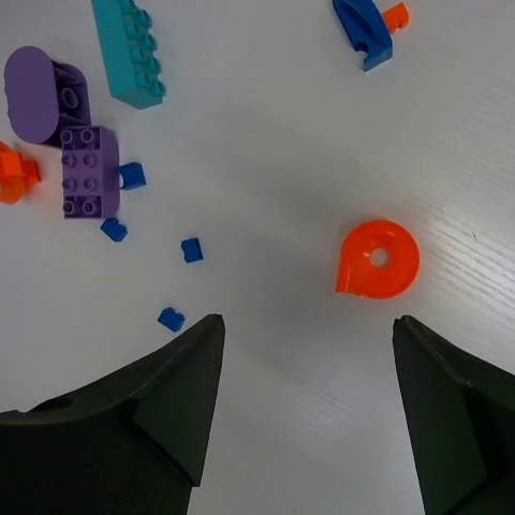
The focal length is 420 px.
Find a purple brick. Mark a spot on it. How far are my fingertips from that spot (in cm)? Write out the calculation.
Where the fingertips would meet: at (307, 324), depth ≈ 14.9 cm
Purple brick: at (46, 91), depth ≈ 27.3 cm
Forward = object depth − fingertip depth = 27.3 − 14.9 = 12.4 cm
Right of the fingertips ≈ -17.3 cm
Down from the fingertips ≈ -13.3 cm
Straight-line distance = √(forward² + right² + down²) = √(12.4² + (-17.3)² + (-13.3)²) = 25.1 cm
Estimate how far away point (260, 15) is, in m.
0.273
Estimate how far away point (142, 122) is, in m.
0.294
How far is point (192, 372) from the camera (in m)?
0.109
